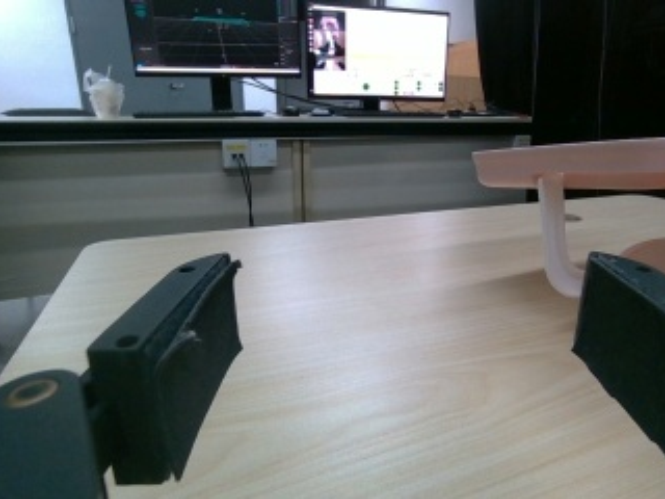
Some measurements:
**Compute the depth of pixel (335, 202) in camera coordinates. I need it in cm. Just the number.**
112.3

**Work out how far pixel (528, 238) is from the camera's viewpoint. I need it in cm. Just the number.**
49.2

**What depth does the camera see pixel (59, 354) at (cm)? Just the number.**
27.3

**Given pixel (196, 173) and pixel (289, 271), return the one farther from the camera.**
pixel (196, 173)

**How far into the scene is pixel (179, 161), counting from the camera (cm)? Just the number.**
98.8

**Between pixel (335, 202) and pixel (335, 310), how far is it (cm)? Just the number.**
81.1

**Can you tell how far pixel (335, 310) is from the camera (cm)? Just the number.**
32.8

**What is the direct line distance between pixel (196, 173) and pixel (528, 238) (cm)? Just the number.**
74.2

